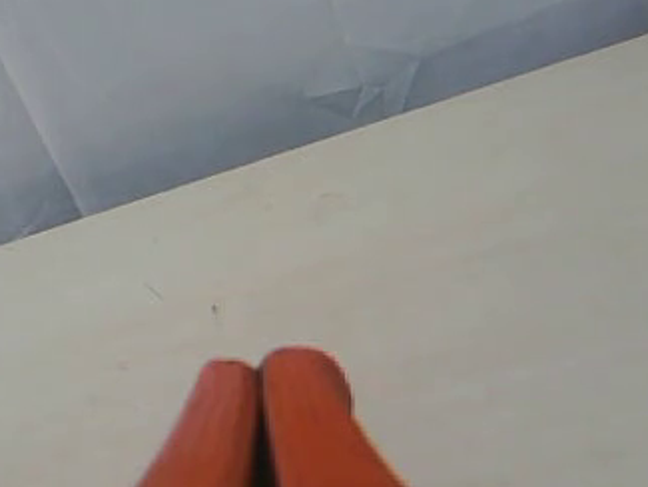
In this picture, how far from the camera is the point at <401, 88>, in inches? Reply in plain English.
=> The camera is separated from the point at <401, 88> by 29.4 in.
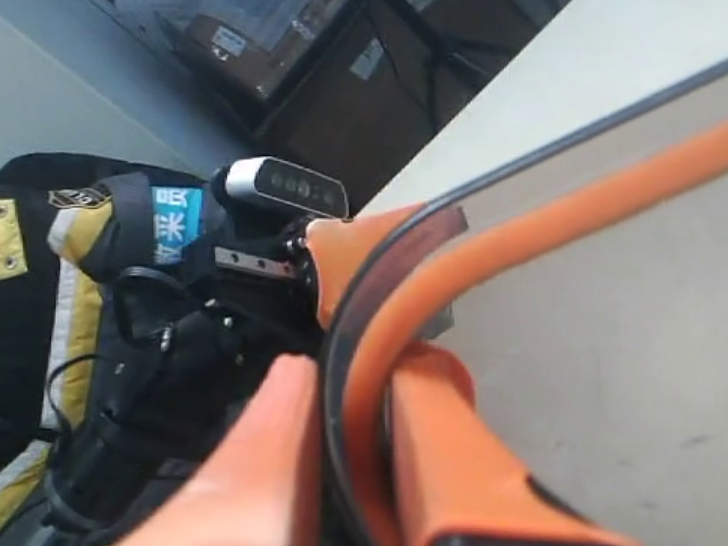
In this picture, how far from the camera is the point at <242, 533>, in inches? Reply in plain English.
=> The camera is separated from the point at <242, 533> by 2.9 in.
